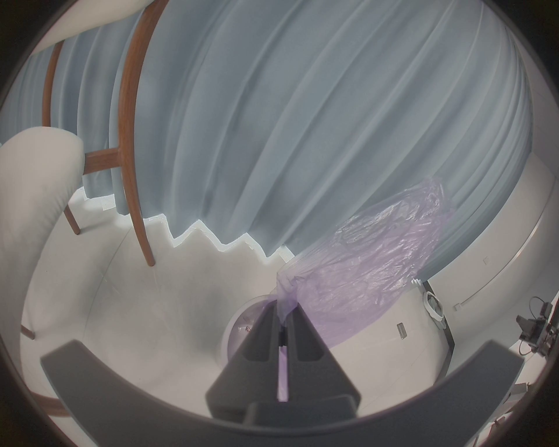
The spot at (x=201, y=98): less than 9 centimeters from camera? No.
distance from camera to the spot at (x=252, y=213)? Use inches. 22 inches or so.
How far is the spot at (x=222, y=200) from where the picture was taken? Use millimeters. Close to 485 millimeters.
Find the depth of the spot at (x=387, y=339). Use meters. That's 0.63 meters.
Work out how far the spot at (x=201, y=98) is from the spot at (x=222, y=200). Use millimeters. Straight line: 312 millimeters.
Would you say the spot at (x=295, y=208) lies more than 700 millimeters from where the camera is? No.
